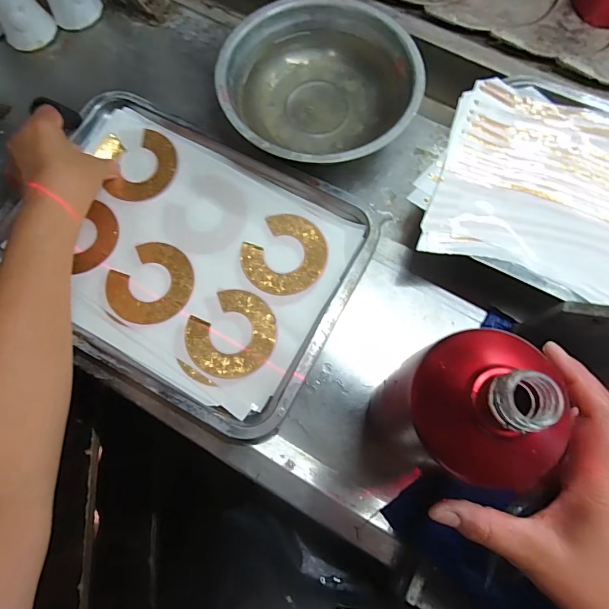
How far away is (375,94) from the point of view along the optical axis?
0.457 meters

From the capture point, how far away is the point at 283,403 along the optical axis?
0.350 m

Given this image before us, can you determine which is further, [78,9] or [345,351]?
[78,9]

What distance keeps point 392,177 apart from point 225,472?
340 mm

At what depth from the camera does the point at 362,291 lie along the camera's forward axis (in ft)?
1.328

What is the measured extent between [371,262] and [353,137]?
0.467ft

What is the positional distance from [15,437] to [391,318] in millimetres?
314

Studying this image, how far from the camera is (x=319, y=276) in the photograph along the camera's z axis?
1.294ft

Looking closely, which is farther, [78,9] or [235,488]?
[78,9]

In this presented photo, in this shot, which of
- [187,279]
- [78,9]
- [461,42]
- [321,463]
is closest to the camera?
[321,463]

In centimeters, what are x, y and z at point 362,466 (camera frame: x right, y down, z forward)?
(5.0, 14.2, 35.2)

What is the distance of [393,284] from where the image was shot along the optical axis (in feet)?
1.333

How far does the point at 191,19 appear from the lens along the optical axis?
20.06 inches

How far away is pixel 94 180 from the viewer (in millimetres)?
367

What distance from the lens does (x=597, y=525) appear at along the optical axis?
0.693 ft

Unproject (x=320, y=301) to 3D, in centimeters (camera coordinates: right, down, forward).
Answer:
(1.5, -0.3, 38.5)

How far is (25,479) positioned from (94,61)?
0.473 meters

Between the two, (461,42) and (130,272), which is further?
(461,42)

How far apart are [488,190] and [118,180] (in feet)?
1.207

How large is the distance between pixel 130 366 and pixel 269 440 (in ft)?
0.461

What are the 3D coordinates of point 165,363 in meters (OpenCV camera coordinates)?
(-0.126, 0.054, 0.367)

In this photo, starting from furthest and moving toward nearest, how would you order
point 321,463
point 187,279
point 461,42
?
1. point 461,42
2. point 187,279
3. point 321,463

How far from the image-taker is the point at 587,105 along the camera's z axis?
0.397m
